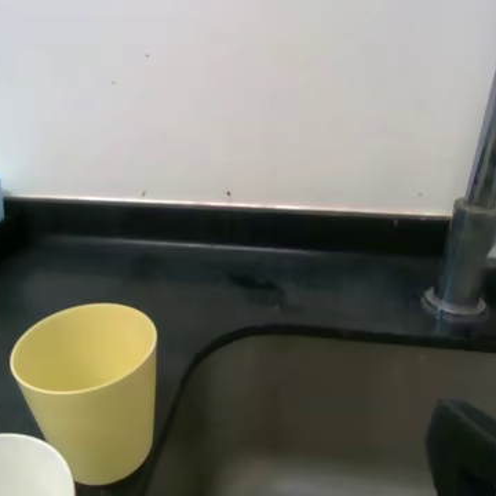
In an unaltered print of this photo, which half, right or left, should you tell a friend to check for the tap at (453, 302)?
right
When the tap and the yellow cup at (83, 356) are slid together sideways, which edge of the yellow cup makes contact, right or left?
right
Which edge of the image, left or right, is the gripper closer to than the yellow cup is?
right
